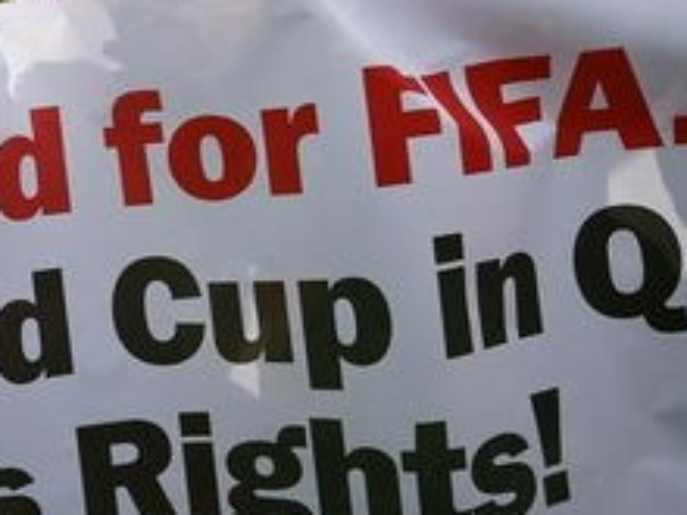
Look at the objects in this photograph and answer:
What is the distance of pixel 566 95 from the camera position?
8.05 feet

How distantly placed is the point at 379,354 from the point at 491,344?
0.65 ft

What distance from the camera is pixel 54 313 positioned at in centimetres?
231

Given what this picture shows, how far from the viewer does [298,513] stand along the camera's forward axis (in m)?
2.36

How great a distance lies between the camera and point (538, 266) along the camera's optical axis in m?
2.41

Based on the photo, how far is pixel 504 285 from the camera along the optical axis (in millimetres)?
2390

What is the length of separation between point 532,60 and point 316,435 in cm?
80

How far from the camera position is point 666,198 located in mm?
2440

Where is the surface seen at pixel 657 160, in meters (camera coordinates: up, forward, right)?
(0.18, 2.45, 0.56)

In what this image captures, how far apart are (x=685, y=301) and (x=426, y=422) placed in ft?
1.70

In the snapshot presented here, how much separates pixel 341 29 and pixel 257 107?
211mm

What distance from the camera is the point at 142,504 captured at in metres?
2.33

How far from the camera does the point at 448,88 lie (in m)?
2.42

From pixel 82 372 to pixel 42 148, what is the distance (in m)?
0.42

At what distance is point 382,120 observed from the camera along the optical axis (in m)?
2.38

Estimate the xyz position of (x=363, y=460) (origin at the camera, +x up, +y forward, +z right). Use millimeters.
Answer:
(-364, 2358, 31)

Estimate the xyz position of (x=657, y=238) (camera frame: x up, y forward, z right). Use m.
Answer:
(0.04, 2.44, 0.55)
